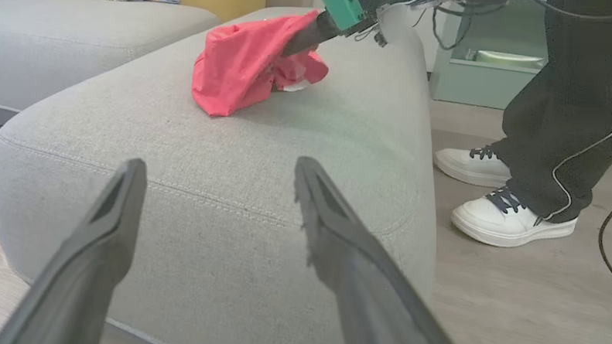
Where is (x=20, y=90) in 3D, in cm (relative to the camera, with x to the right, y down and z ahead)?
(-78.0, -21.6, 90.5)

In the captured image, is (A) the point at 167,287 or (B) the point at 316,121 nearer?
(A) the point at 167,287

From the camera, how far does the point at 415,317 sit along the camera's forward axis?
0.068 meters

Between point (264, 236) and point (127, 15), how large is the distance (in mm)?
893

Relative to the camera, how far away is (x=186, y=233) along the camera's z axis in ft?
1.214

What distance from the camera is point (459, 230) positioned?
0.951 m

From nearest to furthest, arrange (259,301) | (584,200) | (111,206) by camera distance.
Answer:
(111,206), (259,301), (584,200)

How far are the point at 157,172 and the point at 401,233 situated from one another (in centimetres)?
24.4

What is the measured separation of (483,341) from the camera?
2.325 feet

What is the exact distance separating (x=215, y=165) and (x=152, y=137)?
0.293 ft

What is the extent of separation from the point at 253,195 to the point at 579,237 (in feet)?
2.993

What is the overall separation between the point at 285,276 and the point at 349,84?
320mm

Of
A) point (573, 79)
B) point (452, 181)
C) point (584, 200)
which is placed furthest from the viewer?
point (452, 181)

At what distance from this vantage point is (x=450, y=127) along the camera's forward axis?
4.747 feet

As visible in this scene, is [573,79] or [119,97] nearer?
[119,97]

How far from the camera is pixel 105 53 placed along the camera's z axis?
80.9 centimetres

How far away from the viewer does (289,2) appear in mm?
1504

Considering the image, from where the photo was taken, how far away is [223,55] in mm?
411

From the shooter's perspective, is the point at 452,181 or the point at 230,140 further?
the point at 452,181

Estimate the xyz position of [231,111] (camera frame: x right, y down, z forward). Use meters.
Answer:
(-0.087, -0.071, 0.442)

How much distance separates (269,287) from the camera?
366 millimetres

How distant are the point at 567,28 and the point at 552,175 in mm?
298

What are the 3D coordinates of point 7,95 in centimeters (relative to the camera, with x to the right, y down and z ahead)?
(-84.2, -20.9, 92.6)
